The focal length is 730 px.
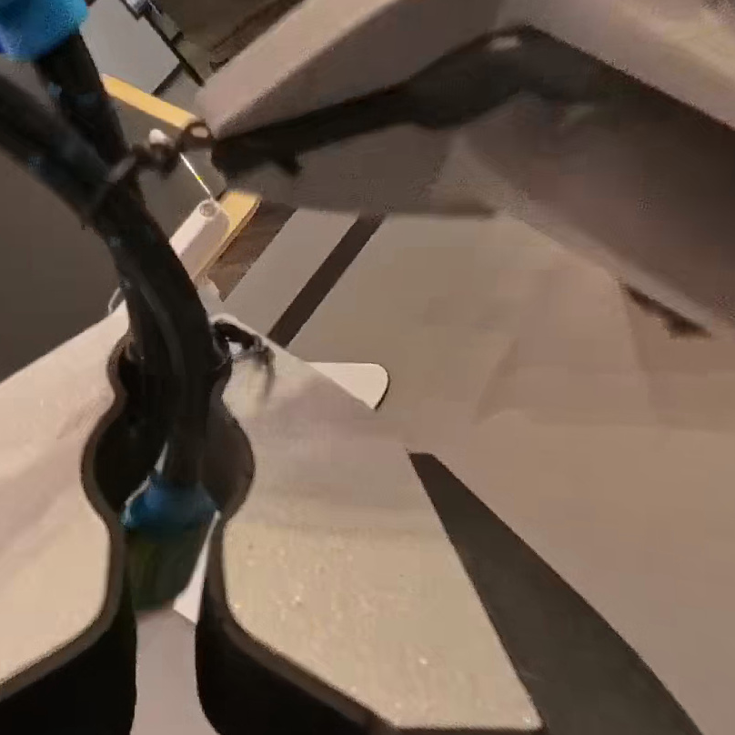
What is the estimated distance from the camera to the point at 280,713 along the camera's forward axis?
0.219 feet

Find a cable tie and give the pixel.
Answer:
(150,163)

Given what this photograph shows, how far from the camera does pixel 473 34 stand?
91 mm

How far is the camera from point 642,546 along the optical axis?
1.181 feet

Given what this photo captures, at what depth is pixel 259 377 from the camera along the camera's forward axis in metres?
0.108

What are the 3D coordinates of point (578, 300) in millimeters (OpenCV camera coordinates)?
(114, -40, 498)

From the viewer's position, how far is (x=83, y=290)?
1.452 ft

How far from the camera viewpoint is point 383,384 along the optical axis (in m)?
0.542

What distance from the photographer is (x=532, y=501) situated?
408 mm

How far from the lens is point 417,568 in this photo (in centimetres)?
8.1
